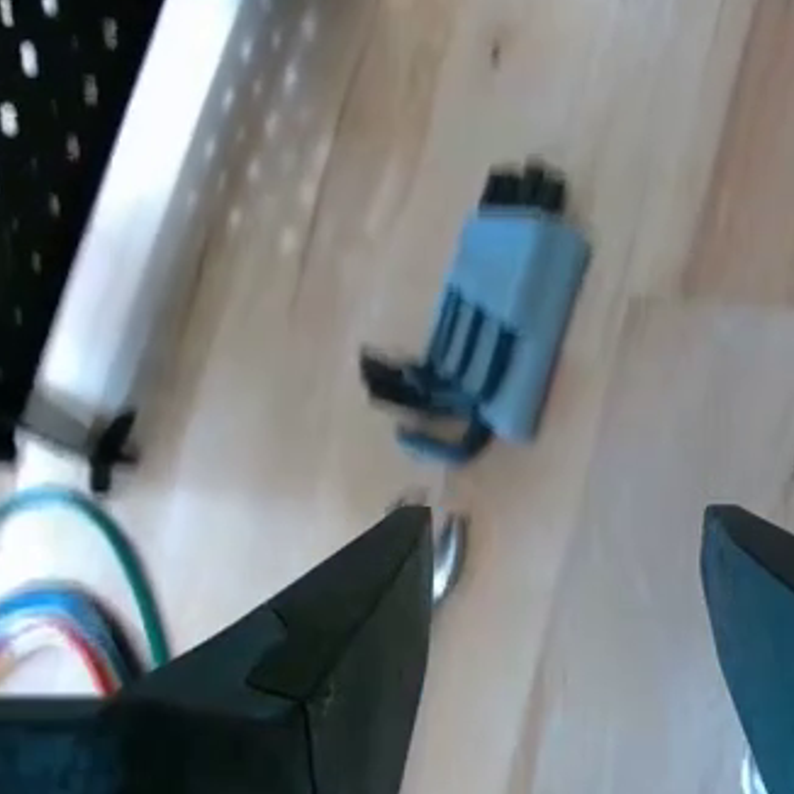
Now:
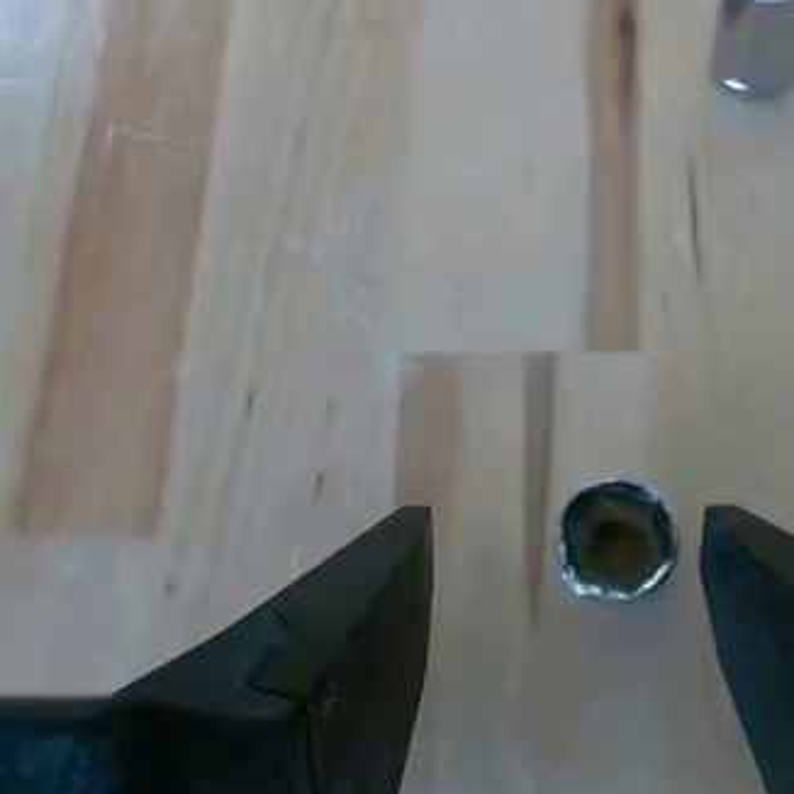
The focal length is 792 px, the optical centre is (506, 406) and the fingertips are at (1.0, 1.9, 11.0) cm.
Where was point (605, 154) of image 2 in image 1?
out of view
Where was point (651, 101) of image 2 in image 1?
out of view
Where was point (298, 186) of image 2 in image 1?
out of view
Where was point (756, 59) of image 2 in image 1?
out of view
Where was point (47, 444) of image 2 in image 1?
[711, 231]
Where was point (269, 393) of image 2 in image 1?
out of view
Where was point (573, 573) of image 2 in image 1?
out of view
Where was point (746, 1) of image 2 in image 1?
out of view
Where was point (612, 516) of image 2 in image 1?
out of view
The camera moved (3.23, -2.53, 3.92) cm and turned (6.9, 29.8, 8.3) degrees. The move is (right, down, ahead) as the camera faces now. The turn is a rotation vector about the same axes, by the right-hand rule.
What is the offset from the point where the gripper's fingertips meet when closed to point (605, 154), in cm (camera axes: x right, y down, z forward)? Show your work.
Match in image 1: out of view, so can't triangulate
Estimated depth ≈ 14.8 cm
Right of the camera = (x - centre x) × depth / focal length = (605 - 506) × 14.8 / 792 = 1.9 cm
Down from the camera = (y - centre y) × depth / focal length = (154 - 406) × 14.8 / 792 = -4.7 cm
From the fingertips = (right, down, depth) - fingertips = (1.9, -4.7, 14.8) - (1.0, 1.9, 11.0) = (0.9, -6.6, 3.8) cm
Between the fingers? no
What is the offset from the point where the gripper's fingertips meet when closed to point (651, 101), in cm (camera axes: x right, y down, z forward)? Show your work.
Match in image 1: out of view, so can't triangulate
Estimated depth ≈ 15.0 cm
Right of the camera = (x - centre x) × depth / focal length = (651 - 506) × 15.0 / 792 = 2.7 cm
Down from the camera = (y - centre y) × depth / focal length = (101 - 406) × 15.0 / 792 = -5.8 cm
From the fingertips = (right, down, depth) - fingertips = (2.7, -5.8, 15.0) - (1.0, 1.9, 11.0) = (1.7, -7.7, 4.0) cm
Between the fingers? no
